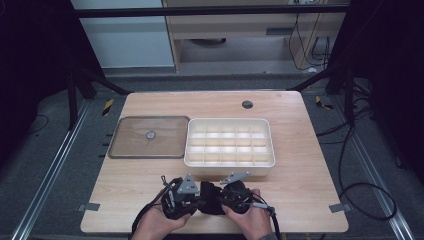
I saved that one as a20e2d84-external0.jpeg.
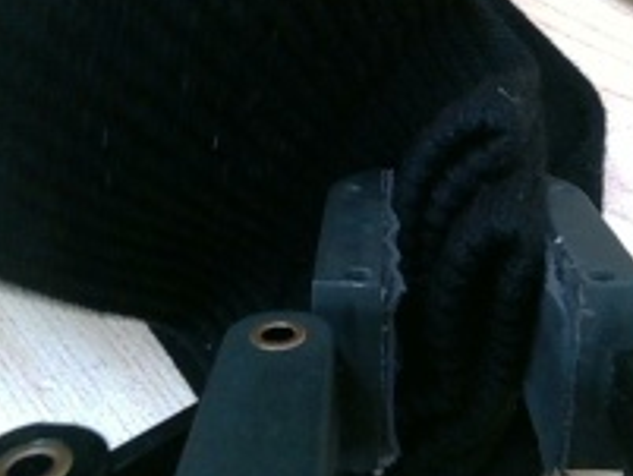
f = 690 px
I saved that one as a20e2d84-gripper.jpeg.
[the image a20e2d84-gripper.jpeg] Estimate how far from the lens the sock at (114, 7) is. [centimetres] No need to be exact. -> 7 centimetres
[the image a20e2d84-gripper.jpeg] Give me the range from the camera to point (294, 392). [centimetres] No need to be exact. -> 6 centimetres
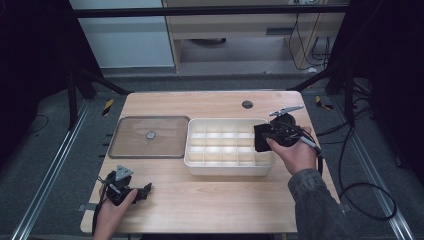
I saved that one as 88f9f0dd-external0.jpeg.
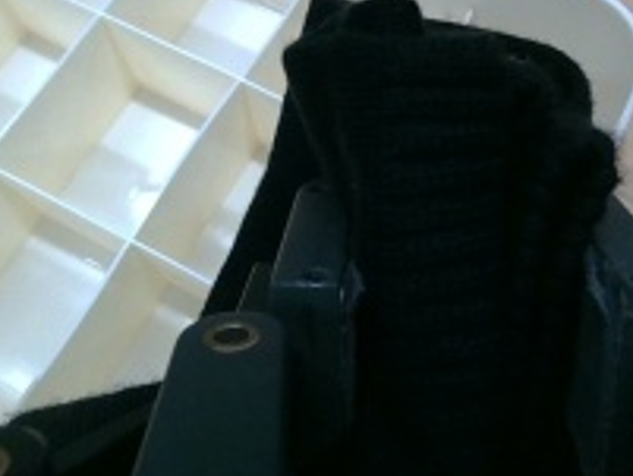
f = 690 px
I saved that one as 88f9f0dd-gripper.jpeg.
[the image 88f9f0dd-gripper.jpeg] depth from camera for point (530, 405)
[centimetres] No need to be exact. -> 8 centimetres
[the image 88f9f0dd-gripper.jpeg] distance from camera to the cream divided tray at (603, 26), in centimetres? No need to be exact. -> 20 centimetres
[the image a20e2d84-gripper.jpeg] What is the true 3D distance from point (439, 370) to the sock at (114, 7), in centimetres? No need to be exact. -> 6 centimetres
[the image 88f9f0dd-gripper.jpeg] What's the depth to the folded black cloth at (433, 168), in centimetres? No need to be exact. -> 8 centimetres
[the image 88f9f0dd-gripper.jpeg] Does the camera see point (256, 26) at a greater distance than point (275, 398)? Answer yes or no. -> yes
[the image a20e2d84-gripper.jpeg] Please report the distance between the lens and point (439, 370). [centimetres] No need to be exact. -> 8 centimetres
